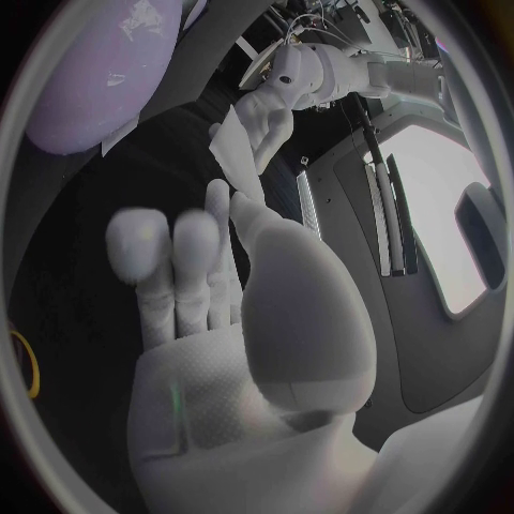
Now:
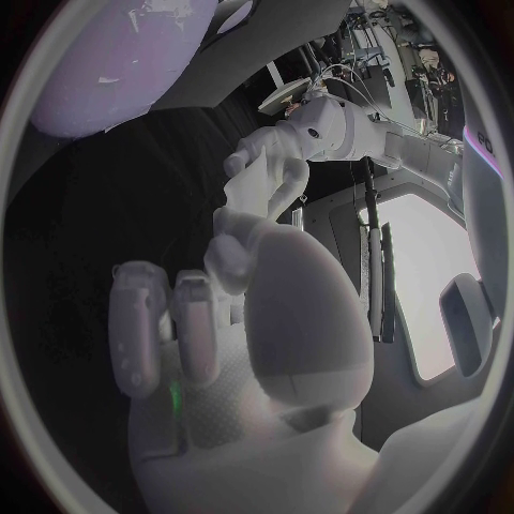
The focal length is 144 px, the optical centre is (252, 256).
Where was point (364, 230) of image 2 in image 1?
[370, 168]
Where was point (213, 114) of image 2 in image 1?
[198, 109]
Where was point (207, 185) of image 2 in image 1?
[208, 177]
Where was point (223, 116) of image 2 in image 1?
[208, 108]
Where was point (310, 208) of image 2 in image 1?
[313, 168]
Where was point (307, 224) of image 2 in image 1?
[314, 184]
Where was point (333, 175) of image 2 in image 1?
[329, 128]
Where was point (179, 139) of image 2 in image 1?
[171, 144]
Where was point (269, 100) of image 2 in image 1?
[247, 74]
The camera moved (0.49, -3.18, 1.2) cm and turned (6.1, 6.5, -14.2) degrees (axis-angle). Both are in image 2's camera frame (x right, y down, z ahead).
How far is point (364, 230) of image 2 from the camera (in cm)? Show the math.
Same point in image 1: (370, 168)
Lens distortion: too large to triangulate
Depth ≈ 50.3 cm
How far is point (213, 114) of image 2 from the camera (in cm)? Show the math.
Same point in image 1: (198, 109)
Lens distortion: too large to triangulate
Depth ≈ 97.6 cm
